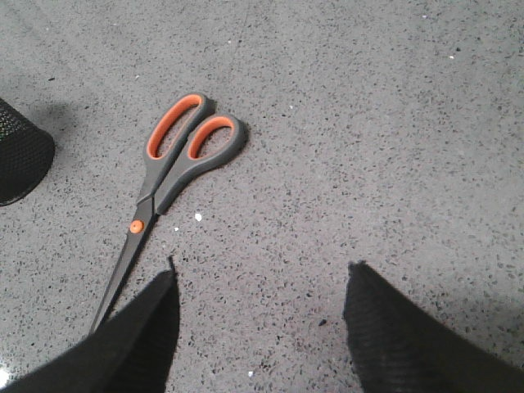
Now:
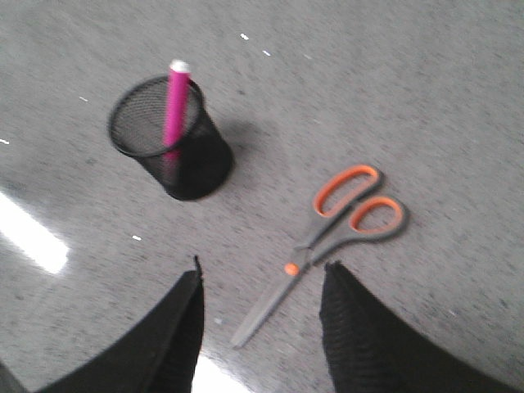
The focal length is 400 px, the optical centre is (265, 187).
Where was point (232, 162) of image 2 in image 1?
[54, 147]
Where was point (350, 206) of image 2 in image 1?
[185, 140]
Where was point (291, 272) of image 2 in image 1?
[137, 229]
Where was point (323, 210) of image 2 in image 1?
[159, 155]
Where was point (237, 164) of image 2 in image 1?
[60, 148]
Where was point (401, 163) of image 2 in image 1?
[228, 84]
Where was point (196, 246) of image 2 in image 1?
[28, 249]
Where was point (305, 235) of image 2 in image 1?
[146, 186]
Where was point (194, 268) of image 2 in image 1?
[29, 274]
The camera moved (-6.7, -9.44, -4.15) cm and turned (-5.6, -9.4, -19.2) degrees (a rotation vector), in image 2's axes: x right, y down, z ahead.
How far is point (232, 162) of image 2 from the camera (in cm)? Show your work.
Same point in image 1: (54, 147)
Lens distortion: small
With the camera's turn undone = (54, 147) rotated by (5.6, 9.4, 19.2) degrees = (157, 57)
Disparity in y = 57 - 162 = -105 px
Pixels from centre = 57 - 187 = -130 px
Depth = (focal length * move down - pixels from centre * move ahead) / disparity = (400 * (-9.44) - (-130) * (-4.15)) / (-105) = (-3776 - 539.5) / (-105) = -4315.5 / (-105) = 41.1 cm
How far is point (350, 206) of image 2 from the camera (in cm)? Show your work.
Same point in image 1: (185, 140)
Lens distortion: small
With the camera's turn undone = (185, 140) rotated by (5.6, 9.4, 19.2) degrees = (276, 88)
Disparity in y = 88 - 206 = -118 px
Pixels from centre = 88 - 187 = -99 px
Depth = (focal length * move down - pixels from centre * move ahead) / disparity = (400 * (-9.44) - (-99) * (-4.15)) / (-118) = (-3776 - 410.85) / (-118) = -4186.85 / (-118) = 35.5 cm
